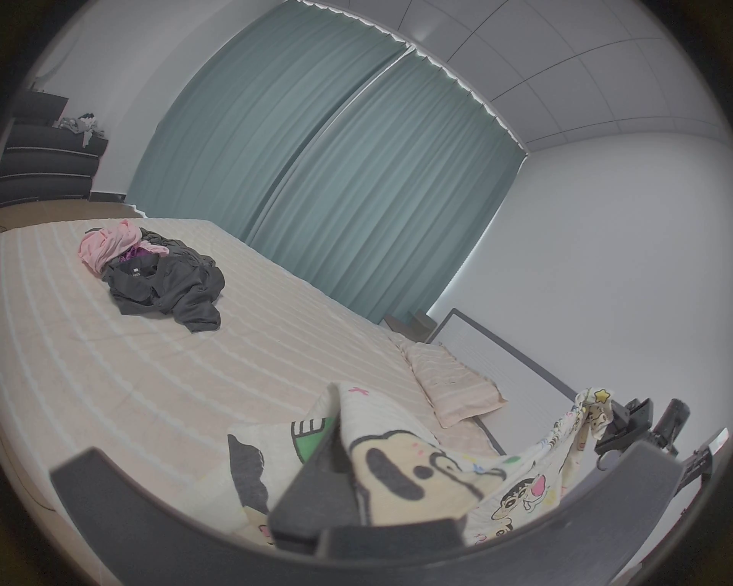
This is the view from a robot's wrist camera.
**Depth estimate for pixel x=392, y=283, please.**
1.77 metres

**Depth estimate for pixel x=473, y=145, please.**
1.48 metres

**Depth estimate for pixel x=241, y=290, please.**
0.70 metres

**Depth estimate for pixel x=488, y=168, please.**
1.56 metres

**Depth estimate for pixel x=491, y=246, please.**
1.55 metres

